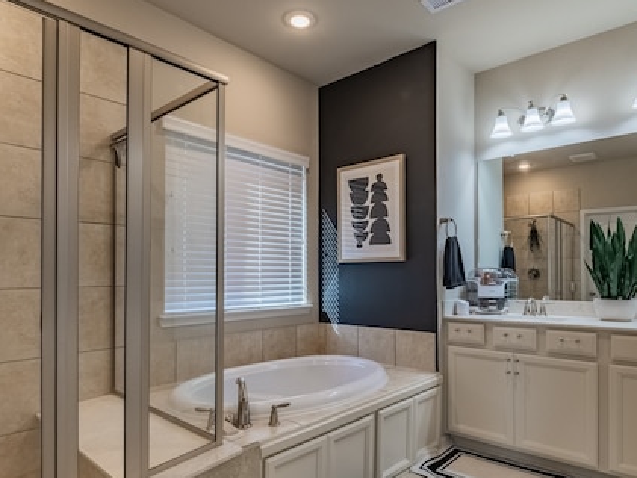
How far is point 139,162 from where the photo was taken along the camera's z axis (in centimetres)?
163

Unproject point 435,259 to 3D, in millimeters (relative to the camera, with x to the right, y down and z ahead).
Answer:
(799, 145, 2896)

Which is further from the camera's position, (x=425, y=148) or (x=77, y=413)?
(x=425, y=148)

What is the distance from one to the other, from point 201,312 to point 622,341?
2.20 meters

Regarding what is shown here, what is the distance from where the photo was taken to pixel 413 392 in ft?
8.39

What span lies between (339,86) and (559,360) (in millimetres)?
2545

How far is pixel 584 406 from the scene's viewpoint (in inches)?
91.6

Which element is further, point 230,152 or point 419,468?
point 230,152

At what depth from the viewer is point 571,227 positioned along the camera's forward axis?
9.59ft

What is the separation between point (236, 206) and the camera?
119 inches

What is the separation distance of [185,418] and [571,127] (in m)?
3.03

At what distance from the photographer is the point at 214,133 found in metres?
1.96

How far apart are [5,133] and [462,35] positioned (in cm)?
266

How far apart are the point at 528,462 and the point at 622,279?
4.17 feet

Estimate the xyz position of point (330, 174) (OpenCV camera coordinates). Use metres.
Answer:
(0.11, -0.51, 3.53)

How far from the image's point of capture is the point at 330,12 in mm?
2669

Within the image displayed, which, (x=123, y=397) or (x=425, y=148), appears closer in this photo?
(x=123, y=397)

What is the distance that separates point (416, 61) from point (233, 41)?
127 cm

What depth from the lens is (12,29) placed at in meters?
1.69

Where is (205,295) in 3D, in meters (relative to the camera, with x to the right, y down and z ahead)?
(-0.50, 0.26, 1.92)

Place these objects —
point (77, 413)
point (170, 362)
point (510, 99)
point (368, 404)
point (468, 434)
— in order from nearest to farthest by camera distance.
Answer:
point (77, 413)
point (170, 362)
point (368, 404)
point (468, 434)
point (510, 99)

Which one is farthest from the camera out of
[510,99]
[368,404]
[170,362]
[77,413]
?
[510,99]

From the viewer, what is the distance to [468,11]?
8.63 ft
